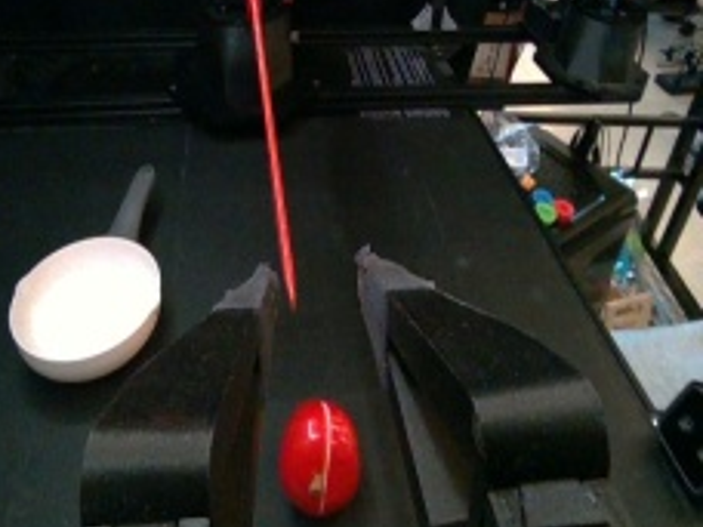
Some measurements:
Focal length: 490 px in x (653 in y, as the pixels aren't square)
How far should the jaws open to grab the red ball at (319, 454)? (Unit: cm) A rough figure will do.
5
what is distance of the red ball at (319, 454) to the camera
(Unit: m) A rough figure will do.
0.30
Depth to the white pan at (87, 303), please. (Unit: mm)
422
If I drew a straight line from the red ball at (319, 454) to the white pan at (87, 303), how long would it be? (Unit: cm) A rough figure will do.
24
